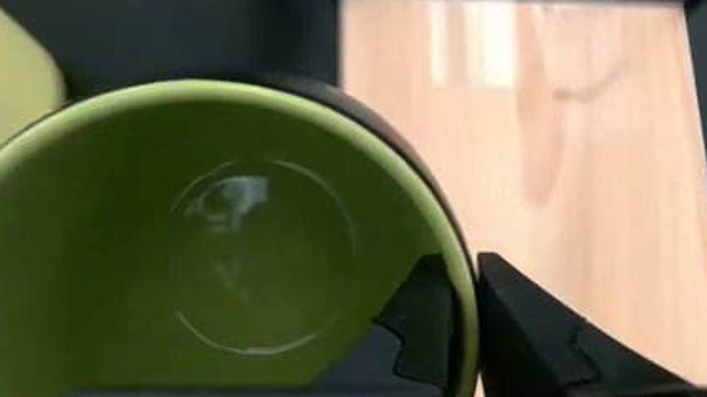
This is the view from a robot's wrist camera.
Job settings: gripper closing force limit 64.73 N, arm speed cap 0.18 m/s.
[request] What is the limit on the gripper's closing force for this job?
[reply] The gripper's closing force limit is 64.73 N.
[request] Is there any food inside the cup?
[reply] No, it looks empty.
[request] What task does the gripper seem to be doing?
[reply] Gripping a cup by its rim.
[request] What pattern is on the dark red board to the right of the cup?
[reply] The board is pale wood, not dark red.
[request] What's the depth to the olive-green mug near [191, 280]? Reply in plain English.
[reply] In camera coordinates, the olive-green mug near [191, 280] has a depth of 5.8 inches.
[request] Estimate depth: the spot at pixel [38, 331]. Reply in plain English.
[reply] The picture puts the spot at pixel [38, 331] at a depth of 4.6 inches.
[request] What is the depth value of the spot at pixel [204, 4]? Reply in plain English.
[reply] Measured from the camera, the spot at pixel [204, 4] is 13.2 inches away.
[request] Tell me the distance between the camera and the spot at pixel [671, 353]. Reply in plain English.
[reply] The distance from the camera to the spot at pixel [671, 353] comes out to 10.0 inches.
